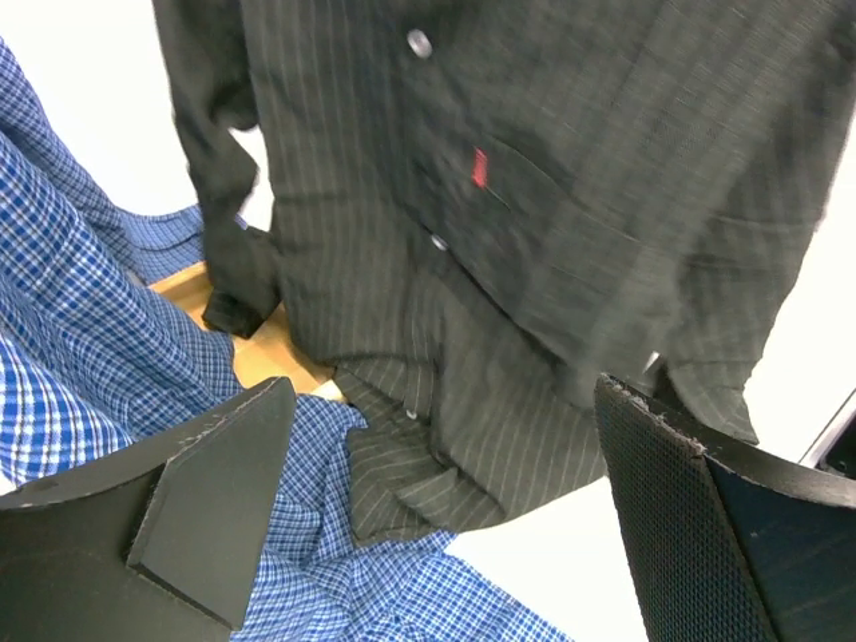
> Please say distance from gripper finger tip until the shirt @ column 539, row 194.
The fingertips are 18.7 centimeters from the shirt @ column 539, row 194.
